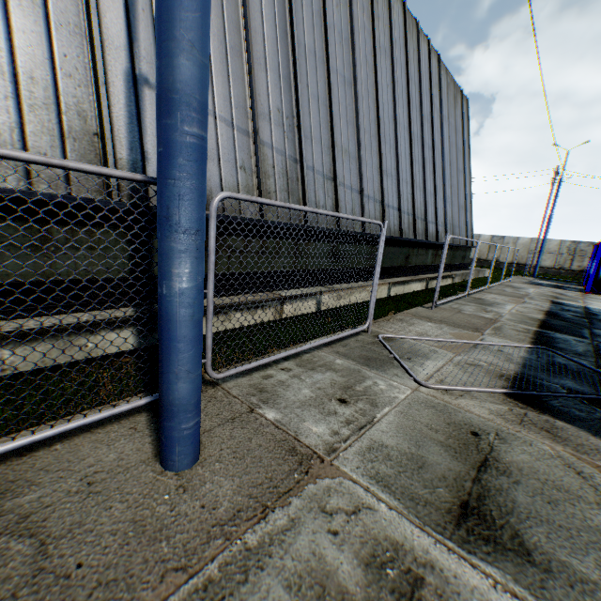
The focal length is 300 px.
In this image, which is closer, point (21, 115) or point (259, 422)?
point (259, 422)

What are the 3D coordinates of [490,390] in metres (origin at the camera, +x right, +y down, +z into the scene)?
(2.55, 1.20, 4.03)

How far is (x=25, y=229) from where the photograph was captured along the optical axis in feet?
12.5

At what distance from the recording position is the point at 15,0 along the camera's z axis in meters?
3.69

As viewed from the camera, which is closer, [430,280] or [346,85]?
[346,85]

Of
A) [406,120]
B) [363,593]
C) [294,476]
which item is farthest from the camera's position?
[406,120]

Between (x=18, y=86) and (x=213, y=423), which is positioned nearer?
(x=213, y=423)

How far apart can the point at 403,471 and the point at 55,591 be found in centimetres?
231

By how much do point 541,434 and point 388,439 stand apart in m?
1.78

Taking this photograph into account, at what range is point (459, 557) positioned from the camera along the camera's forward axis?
1859 millimetres

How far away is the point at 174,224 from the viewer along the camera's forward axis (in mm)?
1880

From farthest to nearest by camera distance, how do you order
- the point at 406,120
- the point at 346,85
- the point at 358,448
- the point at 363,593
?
the point at 406,120 > the point at 346,85 > the point at 358,448 > the point at 363,593

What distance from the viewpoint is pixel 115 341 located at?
4125 millimetres

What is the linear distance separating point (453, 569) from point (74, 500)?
242 cm

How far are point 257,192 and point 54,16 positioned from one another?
3729 millimetres

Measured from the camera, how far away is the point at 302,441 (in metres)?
2.75

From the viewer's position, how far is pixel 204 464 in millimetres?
2381

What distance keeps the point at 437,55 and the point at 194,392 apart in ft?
66.6

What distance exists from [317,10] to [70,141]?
7840mm

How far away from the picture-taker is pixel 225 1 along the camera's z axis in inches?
235

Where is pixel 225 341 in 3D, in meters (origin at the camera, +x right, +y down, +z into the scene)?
(-1.27, 0.70, 5.11)

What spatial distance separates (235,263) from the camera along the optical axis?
629cm

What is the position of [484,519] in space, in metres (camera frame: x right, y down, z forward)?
(1.30, 1.56, 2.13)
